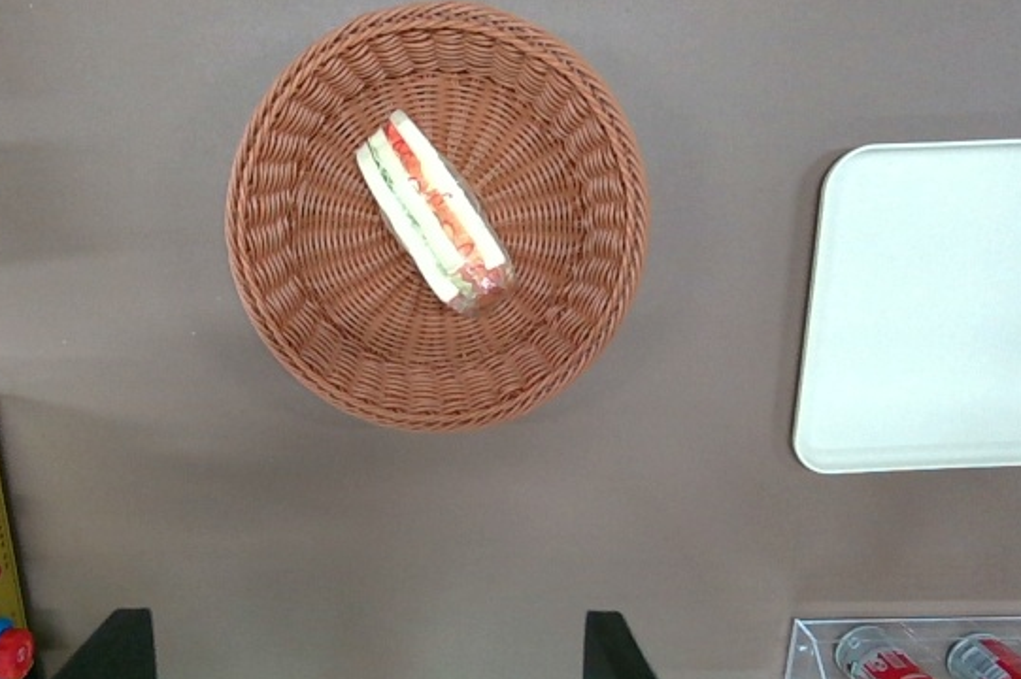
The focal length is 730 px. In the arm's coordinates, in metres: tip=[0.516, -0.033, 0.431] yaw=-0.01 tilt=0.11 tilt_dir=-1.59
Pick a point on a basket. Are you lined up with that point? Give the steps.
Basket: pixel (506, 102)
Where the gripper would land: (411, 309)
Gap right in the picture: about 0.071 m
Gap up in the picture: about 0.150 m
Picture right, in the arm's axes = (cos(yaw), sin(yaw)) = (cos(-0.01), sin(-0.01)) = (1.000, -0.010)
Picture up, in the arm's axes = (-sin(yaw), cos(yaw)) = (0.010, 1.000)
Move = gap right * picture right + gap up * picture up = 0.071 * (1.000, -0.010) + 0.150 * (0.010, 1.000) = (0.072, 0.149) m
Goal = tip + move = (0.516, -0.033) + (0.072, 0.149) = (0.588, 0.116) m
Length of the move = sqrt(0.072^2 + 0.149^2) = 0.165 m
Lined up (within 0.02 m)? 0.165 >= 0.02, so no
